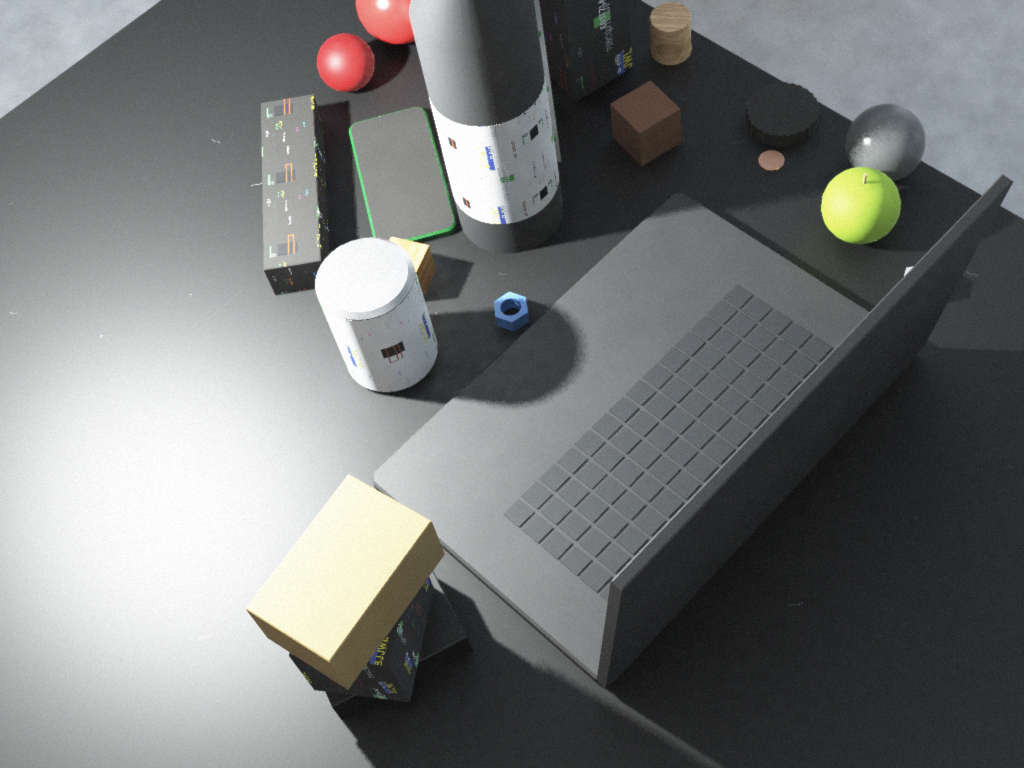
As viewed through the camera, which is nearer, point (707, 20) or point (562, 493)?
point (562, 493)

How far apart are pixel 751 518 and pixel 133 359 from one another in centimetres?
52.5

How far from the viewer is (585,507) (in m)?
0.98

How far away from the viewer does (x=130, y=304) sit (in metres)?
1.15

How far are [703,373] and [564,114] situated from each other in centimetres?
30.2

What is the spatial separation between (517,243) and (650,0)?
1.32 m

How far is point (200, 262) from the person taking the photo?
1.16 m

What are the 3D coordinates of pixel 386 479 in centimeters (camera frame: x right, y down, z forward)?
(-9.4, 7.1, 101.6)

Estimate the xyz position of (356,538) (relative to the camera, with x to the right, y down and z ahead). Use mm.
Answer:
(-96, 95, 840)

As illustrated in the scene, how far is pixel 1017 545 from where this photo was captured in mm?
942

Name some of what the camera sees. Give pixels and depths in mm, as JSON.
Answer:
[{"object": "laptop", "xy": [658, 422], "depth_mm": 1013}, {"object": "cylinder", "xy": [670, 33], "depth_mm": 1181}]

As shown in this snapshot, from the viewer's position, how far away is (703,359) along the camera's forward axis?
1036 millimetres

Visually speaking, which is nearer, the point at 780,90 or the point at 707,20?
the point at 780,90

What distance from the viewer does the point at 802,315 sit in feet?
3.43

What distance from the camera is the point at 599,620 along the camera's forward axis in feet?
3.08

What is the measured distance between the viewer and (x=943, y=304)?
0.95 metres

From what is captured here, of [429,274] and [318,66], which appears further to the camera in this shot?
[318,66]

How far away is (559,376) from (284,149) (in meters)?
0.33
